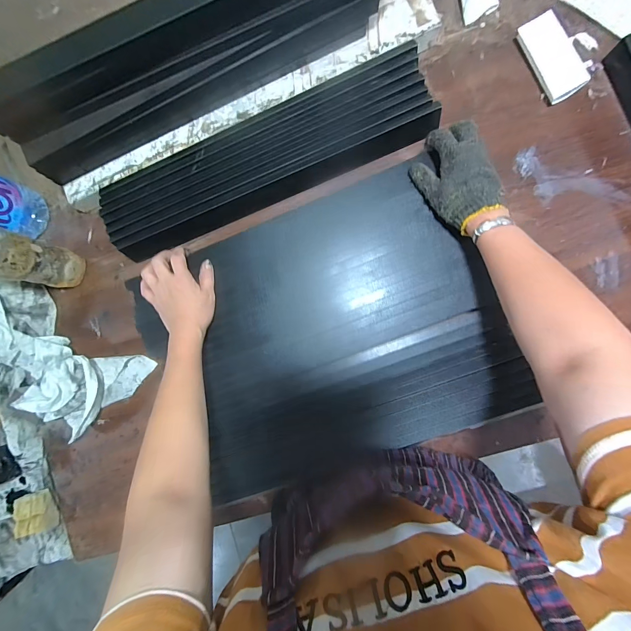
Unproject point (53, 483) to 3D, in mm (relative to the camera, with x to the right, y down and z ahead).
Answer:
(-493, 315, 551)

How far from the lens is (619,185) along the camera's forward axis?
18.44 inches

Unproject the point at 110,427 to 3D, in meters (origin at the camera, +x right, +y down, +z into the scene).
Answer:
(-0.381, 0.208, 0.547)

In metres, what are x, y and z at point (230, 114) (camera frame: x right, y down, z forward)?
(-0.138, -0.327, 0.486)

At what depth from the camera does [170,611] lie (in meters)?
0.20

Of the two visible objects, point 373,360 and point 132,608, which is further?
point 373,360

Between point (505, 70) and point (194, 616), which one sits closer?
point (194, 616)

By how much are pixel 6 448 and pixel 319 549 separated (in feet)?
2.16

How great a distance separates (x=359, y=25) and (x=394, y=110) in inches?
5.14

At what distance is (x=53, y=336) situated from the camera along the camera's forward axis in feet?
1.81

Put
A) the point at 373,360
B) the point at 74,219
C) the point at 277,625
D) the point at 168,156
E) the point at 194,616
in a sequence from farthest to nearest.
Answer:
the point at 74,219, the point at 168,156, the point at 373,360, the point at 194,616, the point at 277,625

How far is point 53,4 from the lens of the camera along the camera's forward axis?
0.55 meters

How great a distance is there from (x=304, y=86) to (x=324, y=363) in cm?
44.1

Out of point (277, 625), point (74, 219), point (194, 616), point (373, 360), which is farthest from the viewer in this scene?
point (74, 219)

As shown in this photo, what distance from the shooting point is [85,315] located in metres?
0.55

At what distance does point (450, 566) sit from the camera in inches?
7.59

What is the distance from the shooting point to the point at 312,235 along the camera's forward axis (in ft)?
1.52

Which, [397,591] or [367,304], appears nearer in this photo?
[397,591]

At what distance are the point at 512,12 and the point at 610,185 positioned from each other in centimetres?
32.1

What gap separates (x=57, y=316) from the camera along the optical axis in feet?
1.85

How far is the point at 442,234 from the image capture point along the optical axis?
447mm

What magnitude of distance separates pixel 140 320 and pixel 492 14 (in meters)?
0.76

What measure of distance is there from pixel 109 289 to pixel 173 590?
1.660 ft
